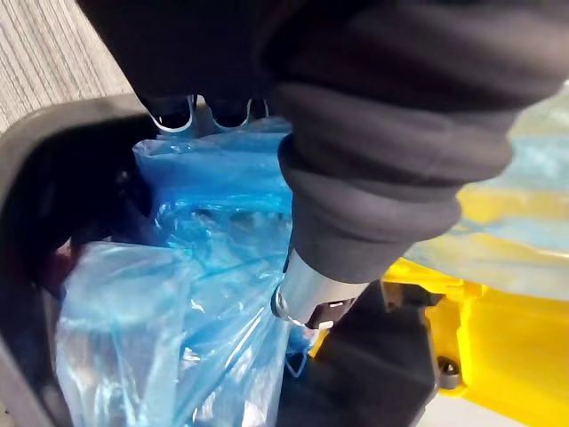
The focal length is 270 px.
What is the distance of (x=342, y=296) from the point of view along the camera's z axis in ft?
0.321

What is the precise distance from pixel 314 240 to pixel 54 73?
0.485 meters

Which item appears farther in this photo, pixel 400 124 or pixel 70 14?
pixel 70 14

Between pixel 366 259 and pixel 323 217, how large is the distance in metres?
0.021

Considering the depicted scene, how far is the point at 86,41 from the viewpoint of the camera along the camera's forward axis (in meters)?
0.384

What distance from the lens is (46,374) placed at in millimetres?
143

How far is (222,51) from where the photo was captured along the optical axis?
0.172 feet

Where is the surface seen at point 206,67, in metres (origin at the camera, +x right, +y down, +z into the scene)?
(-0.018, -0.033, 0.057)

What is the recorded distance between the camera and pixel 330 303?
103 millimetres

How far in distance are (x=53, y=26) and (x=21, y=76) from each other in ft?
0.270

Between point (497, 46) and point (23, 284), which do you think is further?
point (23, 284)

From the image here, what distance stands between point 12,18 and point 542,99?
552 mm

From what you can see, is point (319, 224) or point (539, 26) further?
point (319, 224)

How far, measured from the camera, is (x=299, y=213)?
80 mm

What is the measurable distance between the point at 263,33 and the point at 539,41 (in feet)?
0.133

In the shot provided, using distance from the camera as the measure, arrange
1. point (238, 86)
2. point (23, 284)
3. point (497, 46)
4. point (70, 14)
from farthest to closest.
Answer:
point (70, 14) → point (23, 284) → point (238, 86) → point (497, 46)

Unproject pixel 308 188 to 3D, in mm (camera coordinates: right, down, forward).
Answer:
(4, -8, 65)

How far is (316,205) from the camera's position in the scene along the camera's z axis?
6.7 centimetres

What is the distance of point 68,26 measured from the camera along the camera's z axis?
1.214 feet

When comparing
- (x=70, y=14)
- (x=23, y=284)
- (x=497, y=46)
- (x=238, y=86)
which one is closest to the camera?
(x=497, y=46)

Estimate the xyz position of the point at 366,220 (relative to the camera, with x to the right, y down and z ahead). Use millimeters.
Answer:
(18, 0, 63)

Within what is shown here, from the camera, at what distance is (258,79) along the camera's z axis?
0.183ft

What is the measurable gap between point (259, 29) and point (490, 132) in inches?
1.83
